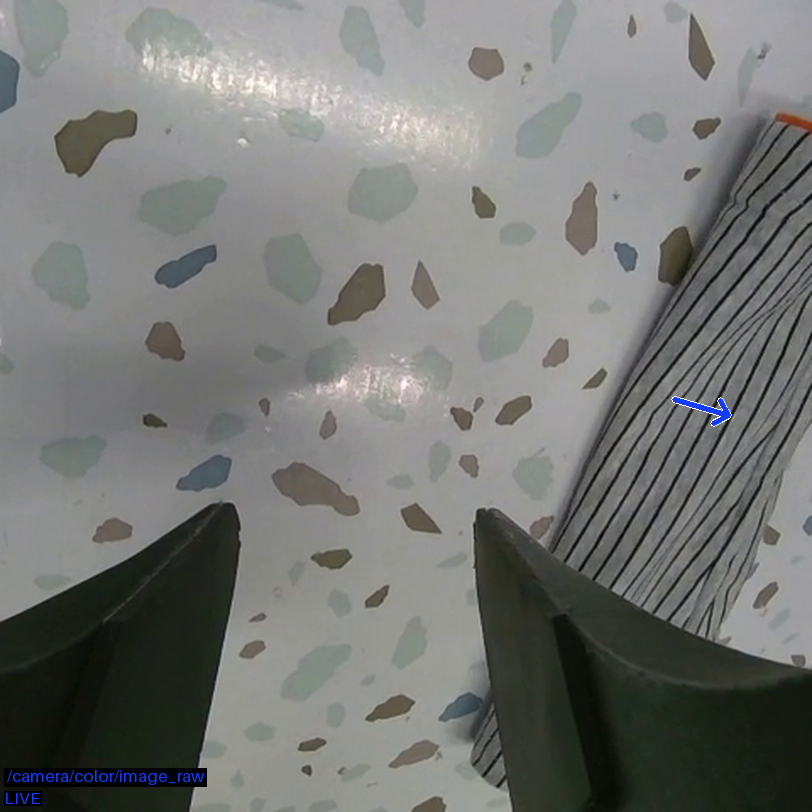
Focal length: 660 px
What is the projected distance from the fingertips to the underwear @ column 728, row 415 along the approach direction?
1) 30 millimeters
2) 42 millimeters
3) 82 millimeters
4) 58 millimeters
3) 82 millimeters
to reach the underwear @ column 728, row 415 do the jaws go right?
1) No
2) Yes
2) Yes
